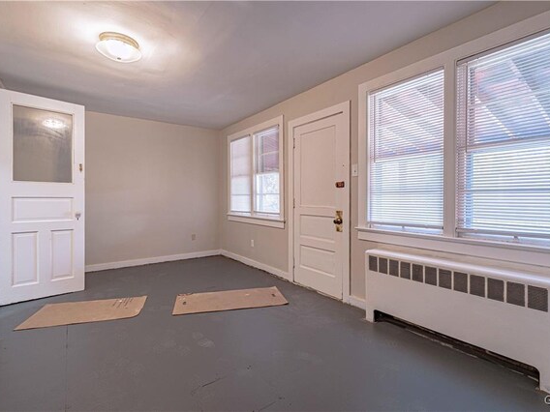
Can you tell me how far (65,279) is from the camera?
131 inches

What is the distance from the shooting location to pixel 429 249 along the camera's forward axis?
2397mm

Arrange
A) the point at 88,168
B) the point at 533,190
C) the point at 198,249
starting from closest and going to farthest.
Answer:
the point at 533,190 < the point at 88,168 < the point at 198,249

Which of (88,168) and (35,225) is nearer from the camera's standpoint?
(35,225)

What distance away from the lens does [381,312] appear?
8.69ft

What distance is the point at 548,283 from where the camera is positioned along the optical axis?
5.45 feet

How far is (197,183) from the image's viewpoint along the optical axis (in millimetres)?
5364

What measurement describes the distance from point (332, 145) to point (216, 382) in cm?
255

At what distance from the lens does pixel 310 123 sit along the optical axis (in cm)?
350

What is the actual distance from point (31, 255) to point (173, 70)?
2612 mm

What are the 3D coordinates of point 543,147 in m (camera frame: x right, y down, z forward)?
(1.72, -0.38, 1.84)

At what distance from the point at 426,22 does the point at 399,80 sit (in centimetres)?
47

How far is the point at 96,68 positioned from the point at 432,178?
339cm

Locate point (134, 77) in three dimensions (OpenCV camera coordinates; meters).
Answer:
(-1.56, -1.42, 3.07)

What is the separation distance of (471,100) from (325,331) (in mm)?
2175

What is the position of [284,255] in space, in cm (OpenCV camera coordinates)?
(13, 71, 402)

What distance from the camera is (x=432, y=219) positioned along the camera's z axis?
7.87 feet

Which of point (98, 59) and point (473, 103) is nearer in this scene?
point (473, 103)

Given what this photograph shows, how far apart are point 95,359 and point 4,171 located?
2.37 metres

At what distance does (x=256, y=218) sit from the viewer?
14.9 feet

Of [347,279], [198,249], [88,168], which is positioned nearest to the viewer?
[347,279]

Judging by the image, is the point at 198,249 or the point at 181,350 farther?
the point at 198,249

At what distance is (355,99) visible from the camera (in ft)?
9.65
